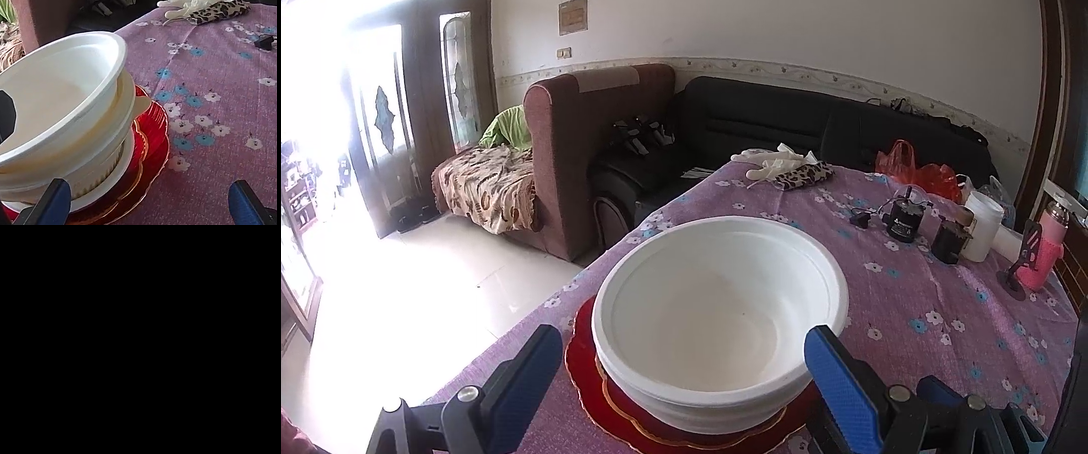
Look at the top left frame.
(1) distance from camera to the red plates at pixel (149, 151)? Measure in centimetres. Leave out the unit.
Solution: 21.9
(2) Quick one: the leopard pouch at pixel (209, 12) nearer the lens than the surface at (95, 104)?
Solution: No.
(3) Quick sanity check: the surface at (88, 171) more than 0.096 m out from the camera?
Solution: Yes.
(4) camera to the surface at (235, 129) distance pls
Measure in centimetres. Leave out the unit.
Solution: 27.0
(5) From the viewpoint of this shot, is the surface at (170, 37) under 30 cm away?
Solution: No.
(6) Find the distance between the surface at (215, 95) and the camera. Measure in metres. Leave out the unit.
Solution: 0.317
